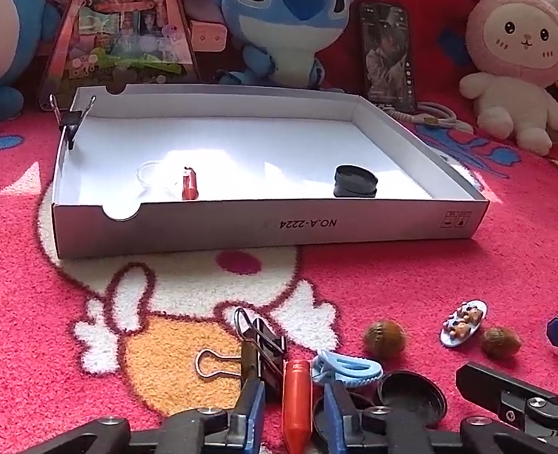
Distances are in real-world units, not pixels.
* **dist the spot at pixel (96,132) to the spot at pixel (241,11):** 207 mm
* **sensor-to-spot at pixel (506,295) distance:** 282 mm
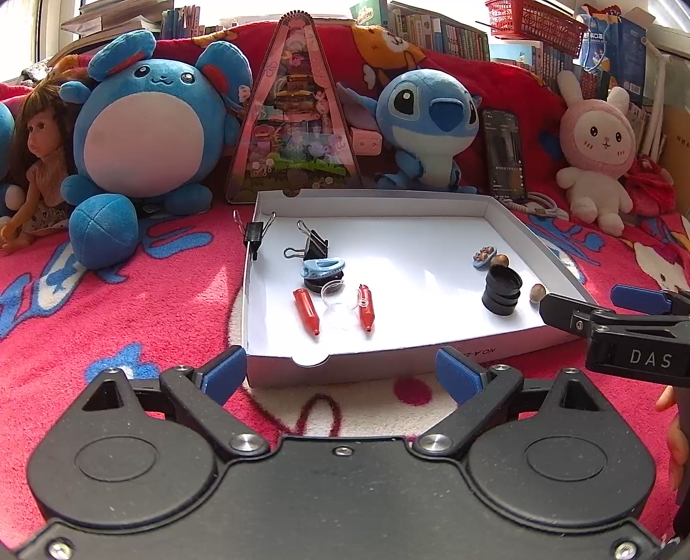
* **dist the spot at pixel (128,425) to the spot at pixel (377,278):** 243 mm
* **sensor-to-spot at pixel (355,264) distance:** 298 mm
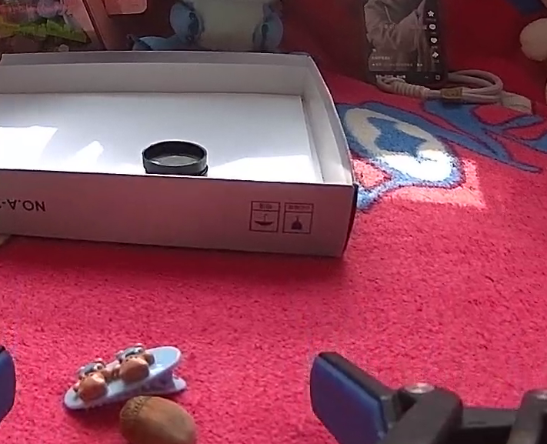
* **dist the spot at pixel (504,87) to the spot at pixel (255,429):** 437 mm
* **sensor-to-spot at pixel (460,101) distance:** 453 mm
